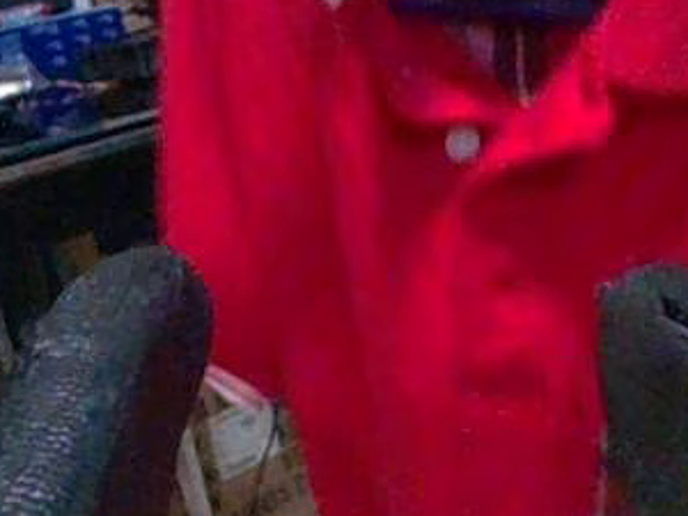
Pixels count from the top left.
Depth of the surface at 168,26 from the viewer? Give it in cm. Reply in plain English. The surface at 168,26 sits about 33.8 cm away.
Looking at this photo, is the surface at 5,489 or the surface at 613,411 farther from where the picture was taken? Reply in plain English. The more distant is the surface at 613,411.
Is the surface at 423,191 more in the foreground than the surface at 99,40? yes
